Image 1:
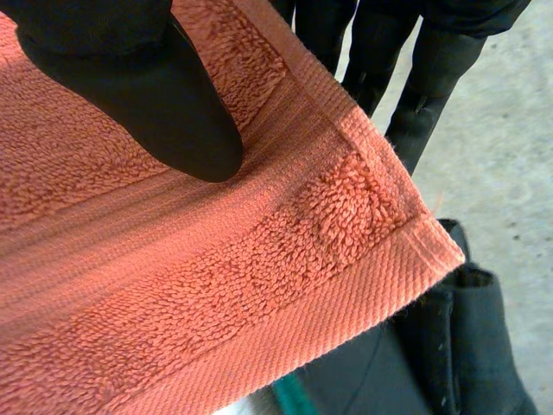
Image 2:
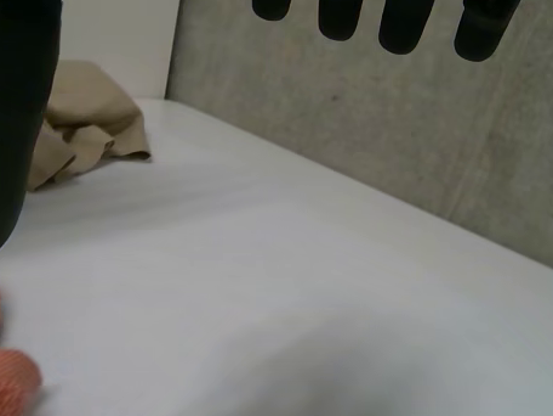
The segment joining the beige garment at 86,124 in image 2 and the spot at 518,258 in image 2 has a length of fifty-one centimetres.
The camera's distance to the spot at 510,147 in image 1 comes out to fifty centimetres.
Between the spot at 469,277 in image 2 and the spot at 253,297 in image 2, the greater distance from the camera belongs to the spot at 469,277 in image 2.
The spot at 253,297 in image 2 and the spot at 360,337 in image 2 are eight centimetres apart.
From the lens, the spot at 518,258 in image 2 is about fifty-six centimetres away.
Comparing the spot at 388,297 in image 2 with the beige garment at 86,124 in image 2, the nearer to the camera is the spot at 388,297 in image 2.
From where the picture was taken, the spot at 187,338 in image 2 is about twenty-eight centimetres away.
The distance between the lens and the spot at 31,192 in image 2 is thirty-nine centimetres.
